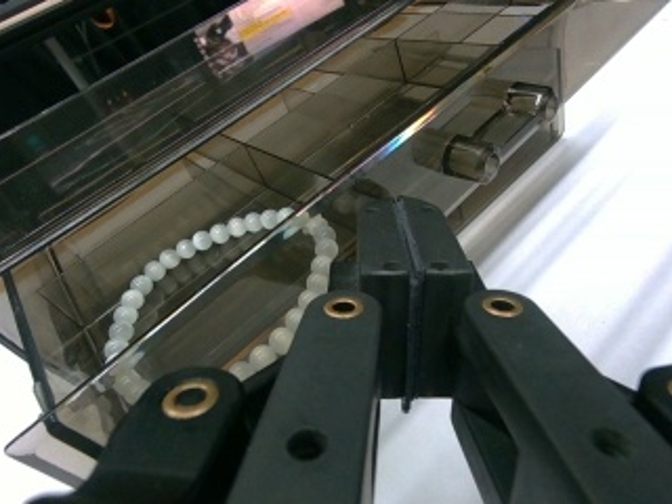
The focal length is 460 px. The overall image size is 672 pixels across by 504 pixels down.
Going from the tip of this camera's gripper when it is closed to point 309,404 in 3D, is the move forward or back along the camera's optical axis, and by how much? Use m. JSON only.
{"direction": "back", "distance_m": 0.054}

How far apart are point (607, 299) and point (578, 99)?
0.149m

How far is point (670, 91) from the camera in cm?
23.4

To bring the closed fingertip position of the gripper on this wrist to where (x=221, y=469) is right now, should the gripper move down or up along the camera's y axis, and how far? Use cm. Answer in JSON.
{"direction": "down", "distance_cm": 2.4}

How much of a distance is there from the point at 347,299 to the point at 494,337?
25mm

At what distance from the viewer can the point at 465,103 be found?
17.5cm

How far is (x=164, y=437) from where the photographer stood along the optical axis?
5.6 cm

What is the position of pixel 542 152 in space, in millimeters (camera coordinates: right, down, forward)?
(106, -51, 228)

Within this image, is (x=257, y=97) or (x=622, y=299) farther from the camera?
(x=622, y=299)

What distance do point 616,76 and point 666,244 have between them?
14.2cm

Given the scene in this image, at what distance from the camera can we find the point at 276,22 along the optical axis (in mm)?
254

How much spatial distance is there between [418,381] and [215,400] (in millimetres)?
42

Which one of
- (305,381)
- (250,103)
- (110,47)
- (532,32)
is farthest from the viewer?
(110,47)

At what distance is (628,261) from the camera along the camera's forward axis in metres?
0.171

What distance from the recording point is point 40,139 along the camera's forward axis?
208mm

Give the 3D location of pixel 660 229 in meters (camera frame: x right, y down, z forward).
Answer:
(0.131, -0.009, 0.176)

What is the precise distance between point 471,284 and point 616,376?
0.096m

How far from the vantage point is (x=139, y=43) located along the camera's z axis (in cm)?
151.6

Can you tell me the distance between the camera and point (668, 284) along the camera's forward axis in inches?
6.22

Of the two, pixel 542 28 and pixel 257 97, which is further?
pixel 542 28

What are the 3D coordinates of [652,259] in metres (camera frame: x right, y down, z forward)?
(0.122, 0.003, 0.168)

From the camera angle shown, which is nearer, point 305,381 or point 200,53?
point 305,381

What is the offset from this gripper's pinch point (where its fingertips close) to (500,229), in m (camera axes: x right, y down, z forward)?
(0.060, -0.012, 0.096)

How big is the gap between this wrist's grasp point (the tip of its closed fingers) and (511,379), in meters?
0.054

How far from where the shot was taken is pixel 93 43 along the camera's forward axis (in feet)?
4.670

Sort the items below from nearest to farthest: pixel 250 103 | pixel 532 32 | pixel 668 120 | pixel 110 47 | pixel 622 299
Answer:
pixel 250 103, pixel 622 299, pixel 532 32, pixel 668 120, pixel 110 47

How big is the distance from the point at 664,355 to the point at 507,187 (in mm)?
106
